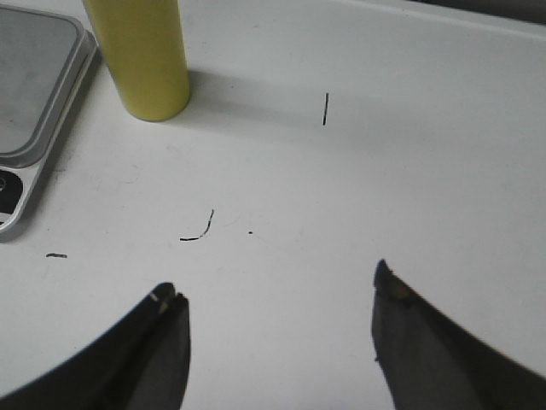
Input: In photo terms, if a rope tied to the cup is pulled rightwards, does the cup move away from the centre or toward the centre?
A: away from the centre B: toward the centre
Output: B: toward the centre
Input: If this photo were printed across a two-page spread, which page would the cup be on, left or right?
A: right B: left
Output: B: left
